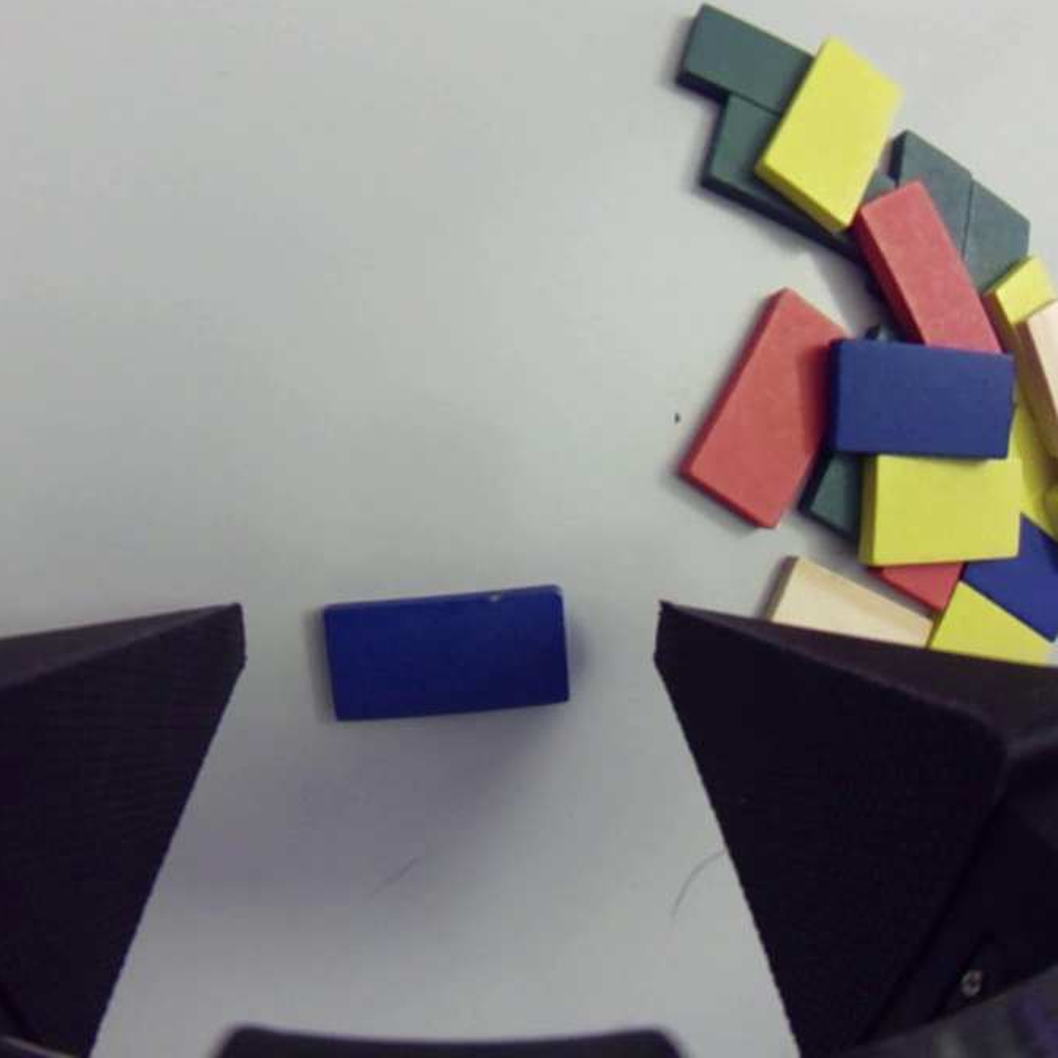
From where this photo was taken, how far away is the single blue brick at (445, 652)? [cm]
12.3
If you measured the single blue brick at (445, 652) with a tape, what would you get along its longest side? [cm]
4.2
